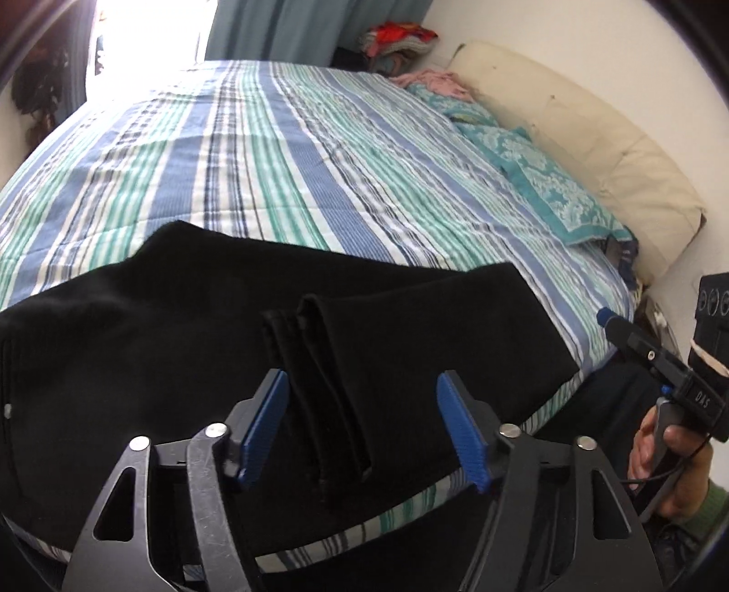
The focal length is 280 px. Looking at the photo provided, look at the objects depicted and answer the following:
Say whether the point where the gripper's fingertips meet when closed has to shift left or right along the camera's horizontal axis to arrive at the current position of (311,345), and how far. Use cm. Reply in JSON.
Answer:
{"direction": "left", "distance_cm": 3.2}

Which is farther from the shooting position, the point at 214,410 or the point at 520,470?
the point at 214,410

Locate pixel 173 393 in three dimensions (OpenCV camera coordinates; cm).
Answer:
(-11.8, 5.8, 14.1)

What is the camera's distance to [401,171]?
484mm

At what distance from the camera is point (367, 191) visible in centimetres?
39.2

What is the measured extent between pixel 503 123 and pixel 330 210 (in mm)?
1280

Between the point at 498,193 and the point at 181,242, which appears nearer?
the point at 181,242

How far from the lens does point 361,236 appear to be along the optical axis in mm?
310

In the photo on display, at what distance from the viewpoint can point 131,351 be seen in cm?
14.2

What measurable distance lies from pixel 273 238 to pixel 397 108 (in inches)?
36.33

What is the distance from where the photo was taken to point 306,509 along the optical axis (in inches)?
5.04

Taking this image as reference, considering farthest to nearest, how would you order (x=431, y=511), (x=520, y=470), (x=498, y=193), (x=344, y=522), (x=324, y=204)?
(x=498, y=193)
(x=324, y=204)
(x=431, y=511)
(x=344, y=522)
(x=520, y=470)

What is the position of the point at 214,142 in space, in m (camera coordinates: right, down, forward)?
(-0.243, -0.264, 0.364)

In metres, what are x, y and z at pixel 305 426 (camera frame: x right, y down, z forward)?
(-0.033, 0.074, 0.153)

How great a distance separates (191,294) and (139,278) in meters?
0.052

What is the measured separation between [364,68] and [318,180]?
212.6 centimetres

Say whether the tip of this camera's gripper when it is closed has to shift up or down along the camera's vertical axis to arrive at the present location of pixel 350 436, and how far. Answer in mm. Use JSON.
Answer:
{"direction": "down", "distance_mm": 46}

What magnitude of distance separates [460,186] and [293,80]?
826 mm

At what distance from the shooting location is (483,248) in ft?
1.299

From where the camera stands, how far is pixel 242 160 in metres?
0.349

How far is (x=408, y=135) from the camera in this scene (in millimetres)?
696

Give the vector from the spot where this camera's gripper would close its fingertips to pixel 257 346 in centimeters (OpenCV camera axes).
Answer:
(-7.1, -0.4, 5.3)

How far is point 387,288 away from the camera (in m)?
0.248

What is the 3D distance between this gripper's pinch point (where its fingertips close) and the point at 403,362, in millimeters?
74

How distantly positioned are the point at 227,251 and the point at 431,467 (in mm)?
228

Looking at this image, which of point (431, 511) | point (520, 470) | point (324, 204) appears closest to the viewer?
point (520, 470)

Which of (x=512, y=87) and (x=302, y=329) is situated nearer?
(x=302, y=329)
